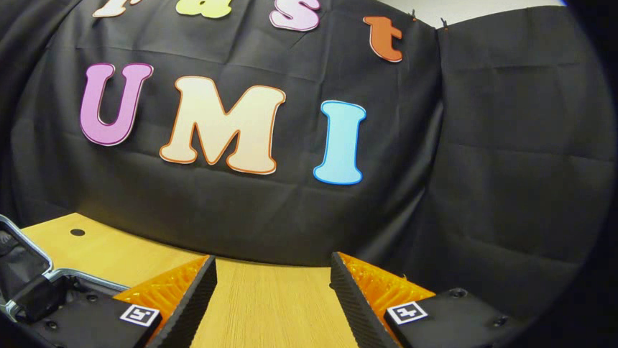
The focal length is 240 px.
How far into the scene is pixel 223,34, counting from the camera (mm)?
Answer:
591 millimeters.
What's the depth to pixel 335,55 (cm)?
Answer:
73.3 centimeters.
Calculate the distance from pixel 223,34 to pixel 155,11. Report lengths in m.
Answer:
0.326 meters.
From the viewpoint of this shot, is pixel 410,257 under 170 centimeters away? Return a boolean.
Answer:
True
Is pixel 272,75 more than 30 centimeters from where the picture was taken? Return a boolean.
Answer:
True
